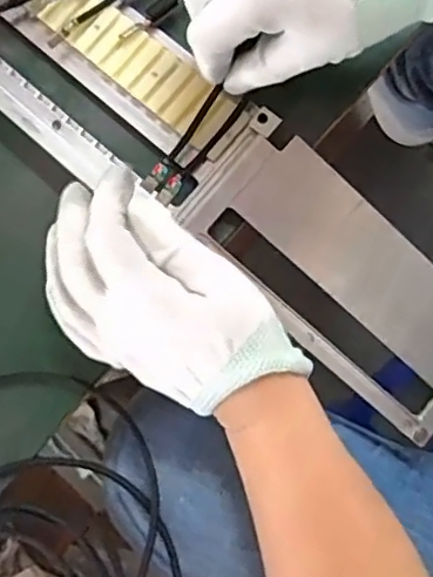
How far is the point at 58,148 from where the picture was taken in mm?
380

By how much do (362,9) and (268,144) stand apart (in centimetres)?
9.6

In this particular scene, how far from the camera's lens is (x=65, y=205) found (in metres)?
0.362

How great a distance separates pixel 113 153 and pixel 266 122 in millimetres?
92

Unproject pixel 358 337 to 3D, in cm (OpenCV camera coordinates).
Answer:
(8.4, 2.7, 40.0)

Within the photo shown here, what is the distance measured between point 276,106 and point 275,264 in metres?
0.089

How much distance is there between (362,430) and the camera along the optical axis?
439 millimetres

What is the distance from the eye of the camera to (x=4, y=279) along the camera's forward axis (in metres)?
0.400

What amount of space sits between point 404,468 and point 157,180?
23.5 centimetres

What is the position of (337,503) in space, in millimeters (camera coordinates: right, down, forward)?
(58, 100, 335)

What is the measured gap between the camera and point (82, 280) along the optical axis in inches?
13.52

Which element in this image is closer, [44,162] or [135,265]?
[135,265]

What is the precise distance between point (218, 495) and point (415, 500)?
0.131m

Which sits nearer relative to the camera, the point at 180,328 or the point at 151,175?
the point at 180,328

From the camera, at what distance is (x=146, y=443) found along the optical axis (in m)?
0.376

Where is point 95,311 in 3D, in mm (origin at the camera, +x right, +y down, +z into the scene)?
(-61, 10, 344)

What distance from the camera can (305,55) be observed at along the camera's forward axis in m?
0.320

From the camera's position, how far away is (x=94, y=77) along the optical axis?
38.9 cm

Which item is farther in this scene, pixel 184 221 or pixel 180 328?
pixel 184 221

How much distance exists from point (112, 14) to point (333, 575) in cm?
32.4

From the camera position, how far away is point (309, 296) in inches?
15.26
